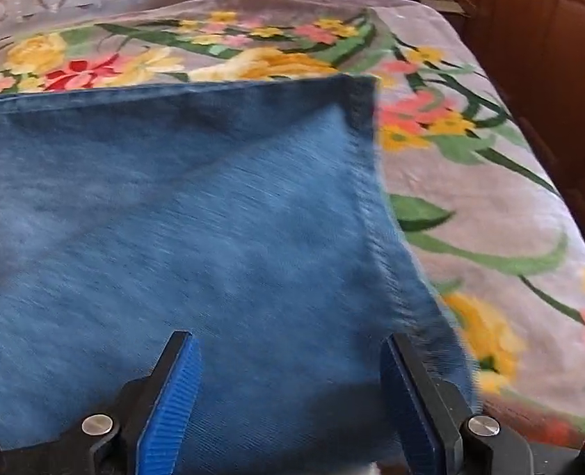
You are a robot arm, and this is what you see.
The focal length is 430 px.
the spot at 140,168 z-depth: 8.6 inches.
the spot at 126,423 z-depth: 3.0 inches.
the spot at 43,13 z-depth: 62.4 inches.
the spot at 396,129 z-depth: 27.7 inches.
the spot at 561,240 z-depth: 20.9 inches.
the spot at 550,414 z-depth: 14.0 inches.
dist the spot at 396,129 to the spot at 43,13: 71.9 inches.
